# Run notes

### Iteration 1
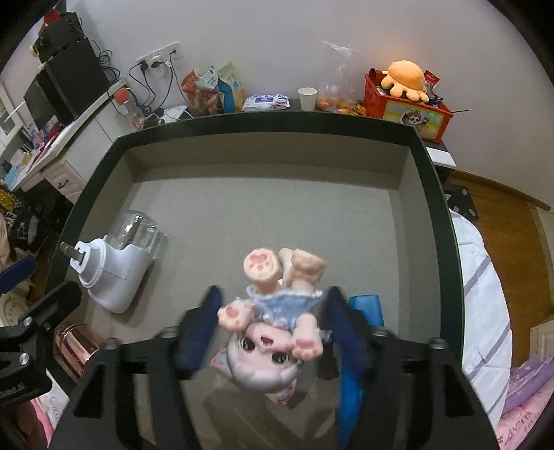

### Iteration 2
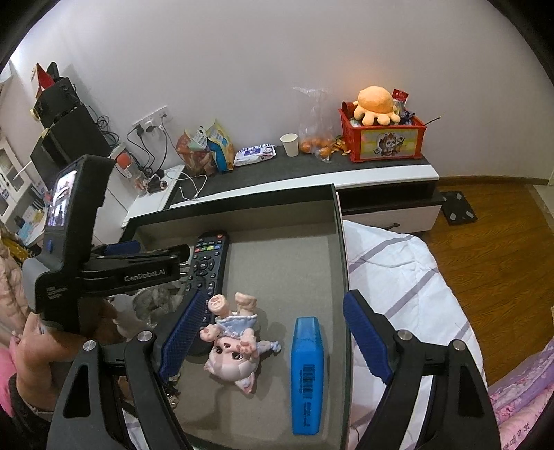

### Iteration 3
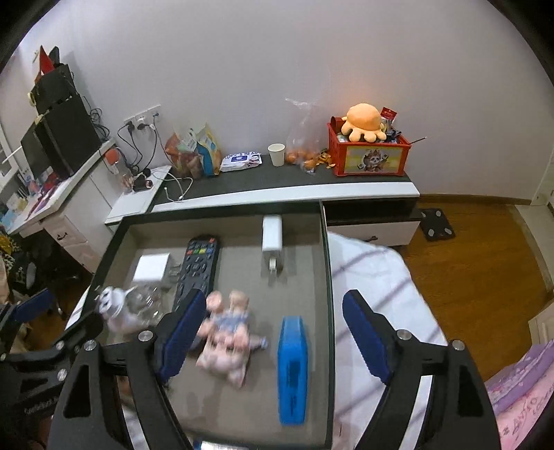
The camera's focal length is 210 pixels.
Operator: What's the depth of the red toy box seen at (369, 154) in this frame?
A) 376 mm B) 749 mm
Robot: B
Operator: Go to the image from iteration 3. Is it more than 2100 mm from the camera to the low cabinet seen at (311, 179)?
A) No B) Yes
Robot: A
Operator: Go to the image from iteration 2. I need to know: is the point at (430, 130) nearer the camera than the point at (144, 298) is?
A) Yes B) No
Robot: B
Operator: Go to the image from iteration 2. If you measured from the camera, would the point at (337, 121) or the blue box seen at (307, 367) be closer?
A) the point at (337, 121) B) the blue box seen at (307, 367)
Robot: B
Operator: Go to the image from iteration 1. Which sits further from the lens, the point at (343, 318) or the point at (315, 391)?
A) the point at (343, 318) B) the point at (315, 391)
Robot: B
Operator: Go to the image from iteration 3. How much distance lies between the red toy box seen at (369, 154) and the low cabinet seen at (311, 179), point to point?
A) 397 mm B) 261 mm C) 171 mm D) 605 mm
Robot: B
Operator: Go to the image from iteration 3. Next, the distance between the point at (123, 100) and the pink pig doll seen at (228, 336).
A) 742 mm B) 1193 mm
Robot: B
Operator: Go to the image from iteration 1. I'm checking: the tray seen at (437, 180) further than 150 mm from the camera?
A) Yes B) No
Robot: B
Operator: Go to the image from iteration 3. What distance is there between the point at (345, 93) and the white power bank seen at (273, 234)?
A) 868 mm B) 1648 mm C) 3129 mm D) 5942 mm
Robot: A
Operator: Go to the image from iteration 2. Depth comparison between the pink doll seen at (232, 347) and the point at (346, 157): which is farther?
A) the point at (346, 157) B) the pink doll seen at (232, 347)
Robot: A
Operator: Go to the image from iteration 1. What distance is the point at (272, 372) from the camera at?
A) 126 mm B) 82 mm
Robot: B
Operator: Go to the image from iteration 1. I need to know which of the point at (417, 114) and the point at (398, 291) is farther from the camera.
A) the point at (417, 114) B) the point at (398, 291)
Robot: A
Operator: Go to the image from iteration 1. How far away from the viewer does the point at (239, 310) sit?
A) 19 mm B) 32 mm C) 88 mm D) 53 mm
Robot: C
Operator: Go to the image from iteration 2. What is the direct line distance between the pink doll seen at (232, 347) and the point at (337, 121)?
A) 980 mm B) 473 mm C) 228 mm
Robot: A
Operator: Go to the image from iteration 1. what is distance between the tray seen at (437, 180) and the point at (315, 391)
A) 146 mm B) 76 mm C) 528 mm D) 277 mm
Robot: A
